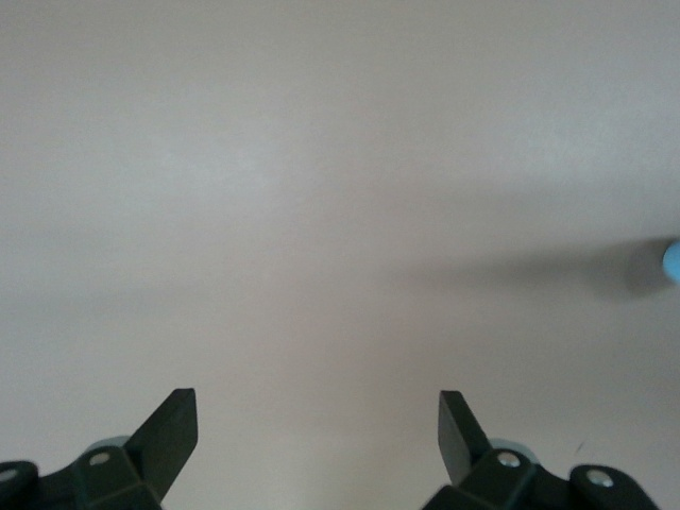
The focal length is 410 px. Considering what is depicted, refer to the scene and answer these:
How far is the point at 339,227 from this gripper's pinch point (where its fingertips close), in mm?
374

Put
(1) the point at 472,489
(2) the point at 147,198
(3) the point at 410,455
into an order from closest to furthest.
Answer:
1. (1) the point at 472,489
2. (2) the point at 147,198
3. (3) the point at 410,455

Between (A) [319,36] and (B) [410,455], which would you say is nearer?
(A) [319,36]

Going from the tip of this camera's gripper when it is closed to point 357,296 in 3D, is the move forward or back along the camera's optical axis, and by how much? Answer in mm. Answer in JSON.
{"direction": "forward", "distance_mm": 375}

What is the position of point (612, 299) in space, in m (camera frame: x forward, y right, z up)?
(0.525, 0.346, -0.051)

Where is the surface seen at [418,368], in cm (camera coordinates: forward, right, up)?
(55.2, 10.0, -14.6)

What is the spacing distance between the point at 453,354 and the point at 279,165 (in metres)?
0.333

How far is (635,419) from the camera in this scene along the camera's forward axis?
1.811 ft

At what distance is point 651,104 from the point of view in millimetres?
483

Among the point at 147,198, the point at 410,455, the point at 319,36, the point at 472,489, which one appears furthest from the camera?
the point at 410,455

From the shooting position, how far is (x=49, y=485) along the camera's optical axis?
0.343 feet

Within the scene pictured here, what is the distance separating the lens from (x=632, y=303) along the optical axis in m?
0.525

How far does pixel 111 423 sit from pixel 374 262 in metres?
0.443

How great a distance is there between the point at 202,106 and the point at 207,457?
482 millimetres

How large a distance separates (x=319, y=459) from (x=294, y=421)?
2.67 inches

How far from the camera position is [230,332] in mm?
555

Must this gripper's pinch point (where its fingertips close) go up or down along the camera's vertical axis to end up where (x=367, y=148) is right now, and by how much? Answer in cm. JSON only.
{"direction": "up", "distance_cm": 19.9}

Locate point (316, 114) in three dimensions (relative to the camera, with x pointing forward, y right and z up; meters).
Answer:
(0.501, -0.033, 0.177)

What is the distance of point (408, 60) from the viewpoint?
486 millimetres

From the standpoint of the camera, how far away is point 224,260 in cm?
53.8

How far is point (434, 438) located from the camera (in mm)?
570

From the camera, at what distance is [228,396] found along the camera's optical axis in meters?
0.571

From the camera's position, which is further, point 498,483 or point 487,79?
point 487,79

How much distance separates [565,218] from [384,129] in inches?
9.92

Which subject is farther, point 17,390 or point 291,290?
point 17,390

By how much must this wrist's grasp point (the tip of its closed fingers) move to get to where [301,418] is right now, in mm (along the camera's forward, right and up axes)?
(408, -48, -159)

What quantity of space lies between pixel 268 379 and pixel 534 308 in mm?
367
